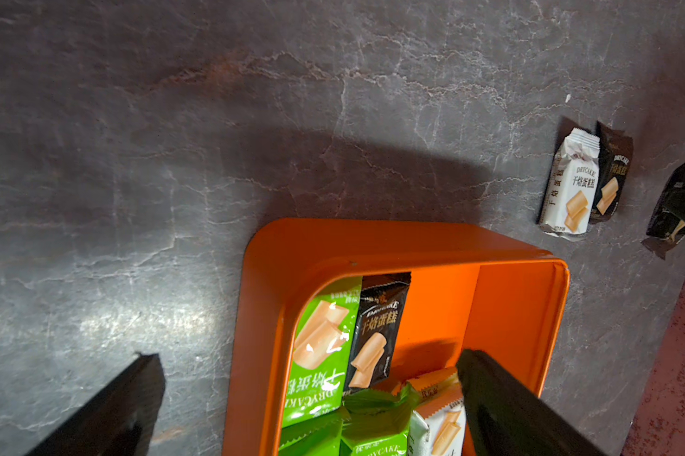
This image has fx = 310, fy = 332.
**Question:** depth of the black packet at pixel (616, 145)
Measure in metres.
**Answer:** 0.281

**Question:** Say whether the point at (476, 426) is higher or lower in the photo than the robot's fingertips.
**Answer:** Lower.

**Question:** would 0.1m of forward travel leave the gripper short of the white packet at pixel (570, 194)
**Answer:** Yes.

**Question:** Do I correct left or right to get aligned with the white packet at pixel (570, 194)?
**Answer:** right

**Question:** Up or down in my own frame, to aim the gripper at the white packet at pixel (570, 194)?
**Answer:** down

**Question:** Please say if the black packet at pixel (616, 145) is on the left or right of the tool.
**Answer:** right

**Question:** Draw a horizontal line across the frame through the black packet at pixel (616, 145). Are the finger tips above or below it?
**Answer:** Below.

